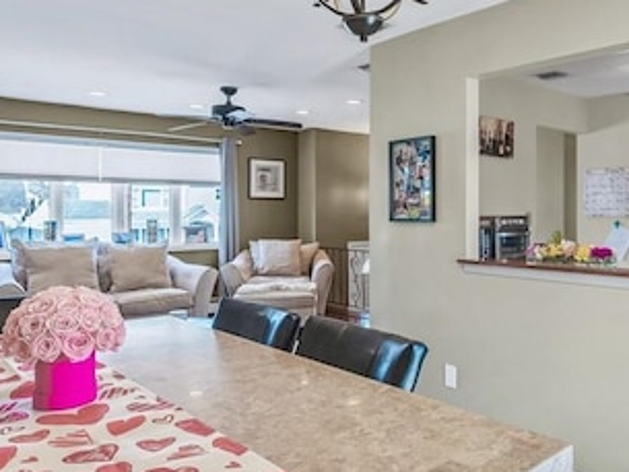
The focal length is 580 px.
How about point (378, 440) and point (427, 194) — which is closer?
point (378, 440)

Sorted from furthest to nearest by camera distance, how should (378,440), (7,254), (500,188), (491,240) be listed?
1. (7,254)
2. (500,188)
3. (491,240)
4. (378,440)

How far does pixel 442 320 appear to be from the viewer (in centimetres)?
326

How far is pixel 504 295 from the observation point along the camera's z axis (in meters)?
2.89

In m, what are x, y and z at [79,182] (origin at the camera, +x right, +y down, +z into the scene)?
(-2.40, -0.59, 6.70)

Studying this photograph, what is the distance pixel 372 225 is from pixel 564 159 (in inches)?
117

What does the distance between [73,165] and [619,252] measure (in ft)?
18.1

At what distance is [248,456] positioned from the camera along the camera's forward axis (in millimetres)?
1115

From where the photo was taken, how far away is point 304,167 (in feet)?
25.6

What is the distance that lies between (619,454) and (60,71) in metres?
4.60

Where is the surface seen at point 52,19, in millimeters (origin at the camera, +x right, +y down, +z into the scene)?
(-1407, -1214, 3505)

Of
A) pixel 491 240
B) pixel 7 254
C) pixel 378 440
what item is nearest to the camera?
pixel 378 440

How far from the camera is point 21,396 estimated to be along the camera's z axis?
1576mm

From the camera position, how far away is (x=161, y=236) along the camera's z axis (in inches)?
280

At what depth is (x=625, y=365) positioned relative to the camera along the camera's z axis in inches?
92.2

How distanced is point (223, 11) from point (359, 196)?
498 cm

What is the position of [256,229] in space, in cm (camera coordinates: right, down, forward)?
(-65, -9, 755)

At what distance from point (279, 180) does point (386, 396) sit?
6424 mm

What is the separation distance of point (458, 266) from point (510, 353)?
549mm

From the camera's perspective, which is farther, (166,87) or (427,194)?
(166,87)

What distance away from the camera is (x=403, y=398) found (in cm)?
139

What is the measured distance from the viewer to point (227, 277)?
6.58 metres

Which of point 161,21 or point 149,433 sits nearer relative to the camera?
point 149,433
